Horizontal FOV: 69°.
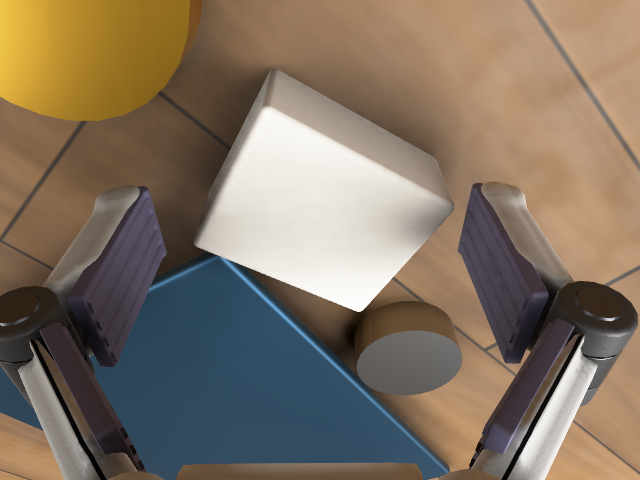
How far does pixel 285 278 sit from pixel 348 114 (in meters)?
0.053

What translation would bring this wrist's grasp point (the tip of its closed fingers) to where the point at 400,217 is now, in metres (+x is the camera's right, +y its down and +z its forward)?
(0.025, -0.001, -0.005)

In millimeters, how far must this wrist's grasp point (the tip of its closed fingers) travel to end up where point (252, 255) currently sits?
20

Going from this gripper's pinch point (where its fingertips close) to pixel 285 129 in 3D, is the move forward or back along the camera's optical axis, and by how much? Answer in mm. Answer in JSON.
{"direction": "back", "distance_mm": 22}

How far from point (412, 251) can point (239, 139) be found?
0.197ft

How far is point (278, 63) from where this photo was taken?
134 millimetres

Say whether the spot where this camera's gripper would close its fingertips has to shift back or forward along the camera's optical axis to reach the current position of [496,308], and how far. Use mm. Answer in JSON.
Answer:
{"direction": "back", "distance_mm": 22}

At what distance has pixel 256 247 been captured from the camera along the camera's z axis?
0.451ft

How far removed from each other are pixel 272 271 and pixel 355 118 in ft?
0.172

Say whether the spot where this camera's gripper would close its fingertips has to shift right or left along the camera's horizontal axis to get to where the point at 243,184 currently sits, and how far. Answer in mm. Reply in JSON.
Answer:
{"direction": "left", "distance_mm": 18}

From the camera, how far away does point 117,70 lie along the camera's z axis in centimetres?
11.9

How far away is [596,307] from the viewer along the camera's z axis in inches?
3.60

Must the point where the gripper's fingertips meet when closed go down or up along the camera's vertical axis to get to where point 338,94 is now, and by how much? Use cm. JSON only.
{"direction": "up", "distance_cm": 3.9}

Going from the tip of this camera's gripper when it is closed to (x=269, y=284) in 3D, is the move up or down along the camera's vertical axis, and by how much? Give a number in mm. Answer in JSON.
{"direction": "down", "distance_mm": 23}

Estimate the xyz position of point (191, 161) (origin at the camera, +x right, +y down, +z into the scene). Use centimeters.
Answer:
(-4.2, -2.6, 15.3)

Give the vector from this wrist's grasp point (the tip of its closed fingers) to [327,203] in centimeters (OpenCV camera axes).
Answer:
(0.5, -0.5, -0.8)

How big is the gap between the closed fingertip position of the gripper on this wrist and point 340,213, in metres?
0.011

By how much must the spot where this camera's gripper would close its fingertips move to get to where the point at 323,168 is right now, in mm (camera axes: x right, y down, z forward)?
(4, -14, -15)

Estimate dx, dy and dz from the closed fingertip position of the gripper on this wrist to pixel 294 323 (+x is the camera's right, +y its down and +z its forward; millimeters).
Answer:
(-7, 35, 34)

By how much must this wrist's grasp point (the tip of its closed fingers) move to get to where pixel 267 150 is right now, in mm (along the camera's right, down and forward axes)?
(-11, -18, -19)
